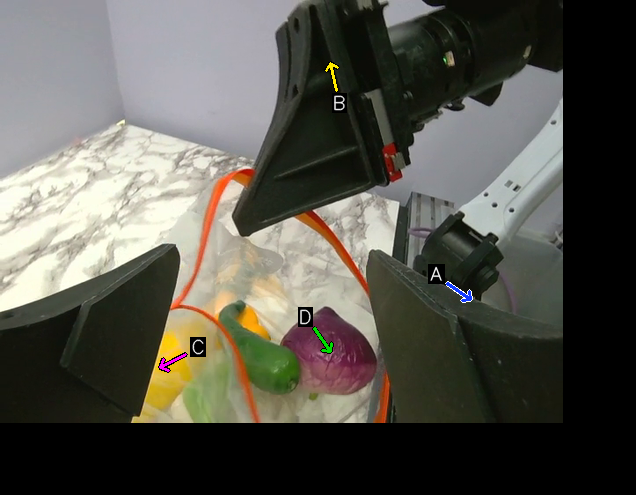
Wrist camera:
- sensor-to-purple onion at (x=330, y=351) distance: 23.8 centimetres.
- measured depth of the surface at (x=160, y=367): 29.5 centimetres.
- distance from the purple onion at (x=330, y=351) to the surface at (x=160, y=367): 15.4 centimetres.
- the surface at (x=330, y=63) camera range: 17.0 centimetres.
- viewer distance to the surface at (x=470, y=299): 9.1 centimetres.
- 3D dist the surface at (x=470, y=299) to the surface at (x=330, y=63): 12.8 centimetres.
